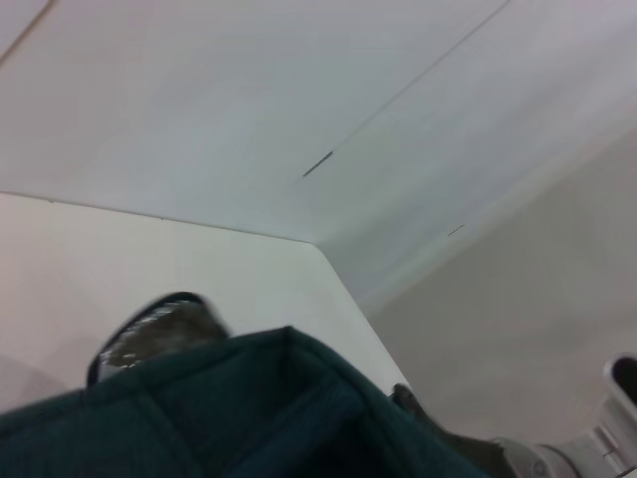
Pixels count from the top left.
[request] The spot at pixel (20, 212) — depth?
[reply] 435 mm
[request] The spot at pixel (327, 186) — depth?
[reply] 742 mm
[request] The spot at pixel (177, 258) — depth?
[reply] 570 mm
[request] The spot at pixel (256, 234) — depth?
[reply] 750 mm
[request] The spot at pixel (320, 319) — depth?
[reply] 757 mm
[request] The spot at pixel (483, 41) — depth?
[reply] 629 mm
